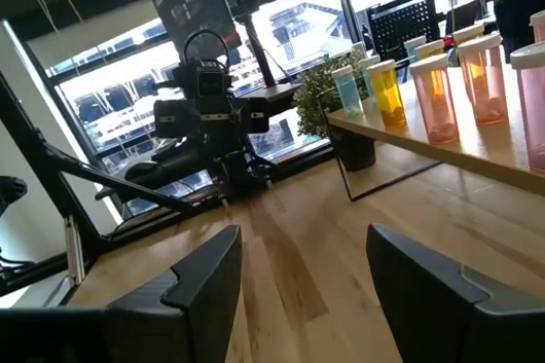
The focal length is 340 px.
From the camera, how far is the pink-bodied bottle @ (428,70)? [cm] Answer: about 24.0cm
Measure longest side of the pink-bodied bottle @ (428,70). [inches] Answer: about 2.5in
